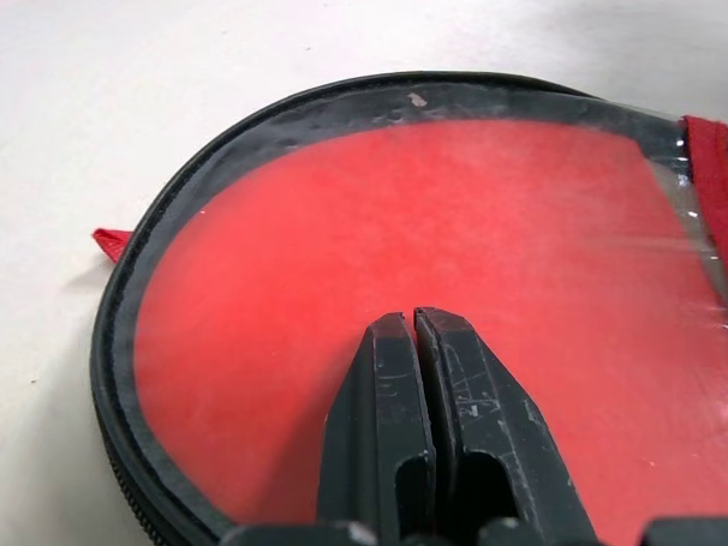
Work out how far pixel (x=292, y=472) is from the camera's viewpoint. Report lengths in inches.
The depth is 3.5 in.
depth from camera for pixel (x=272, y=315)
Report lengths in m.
It's about 0.112 m away.
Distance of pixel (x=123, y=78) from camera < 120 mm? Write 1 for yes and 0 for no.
0
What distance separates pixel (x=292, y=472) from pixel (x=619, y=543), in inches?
Straight line: 2.3 in.
